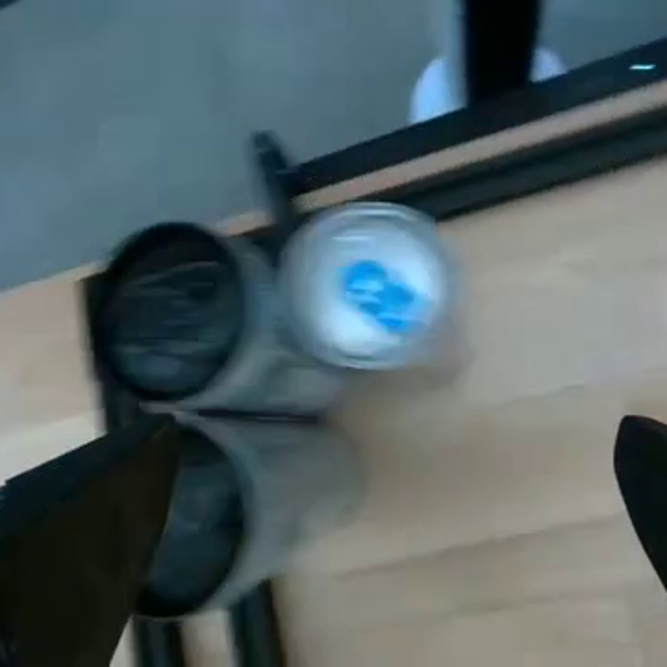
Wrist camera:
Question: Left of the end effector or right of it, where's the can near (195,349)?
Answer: Should be left.

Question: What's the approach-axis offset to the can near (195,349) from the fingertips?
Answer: 6.8 cm ahead.

